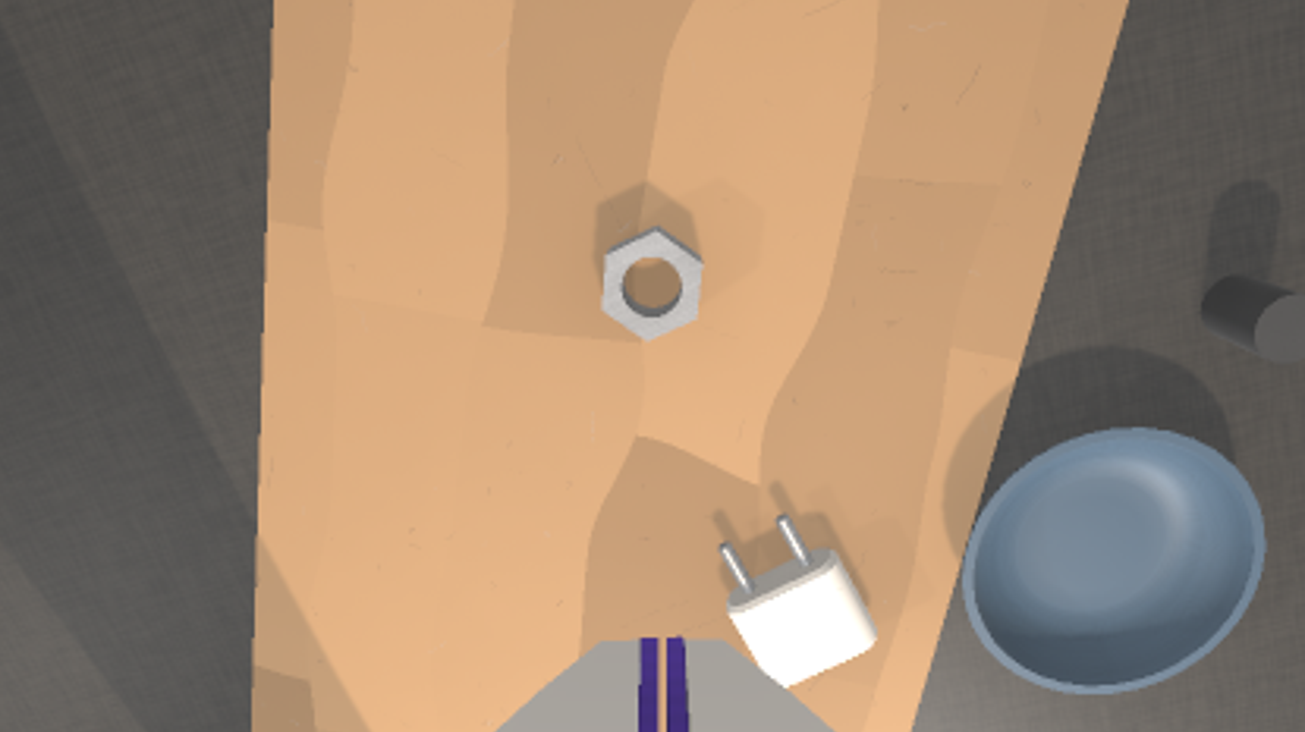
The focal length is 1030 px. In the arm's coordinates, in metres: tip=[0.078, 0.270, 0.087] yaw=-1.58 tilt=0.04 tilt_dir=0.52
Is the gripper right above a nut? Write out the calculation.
Nut: at (652, 315)
Spot straight below the gripper: (671, 328)
Offset right in the picture ≈ -0.005 m
Offset up in the picture ≈ 0.003 m
Picture right, in the arm's axes = (cos(yaw), sin(yaw)) = (cos(-1.58), sin(-1.58)) = (-0.009, -1.000)
Picture up, in the arm's axes = (-sin(yaw), cos(yaw)) = (1.000, -0.009)
Move = offset right × picture right + offset up × picture up = -0.005 × (-0.009, -1.000) + 0.003 × (1.000, -0.009) = (0.003, 0.005) m
New position = tip + move = (0.078, 0.270) + (0.003, 0.005) = (0.081, 0.275) m
Distance to move = √(0.003² + 0.005²) = 0.006 m
Lined up (within 0.02 m)? 0.006 < 0.02, so yes
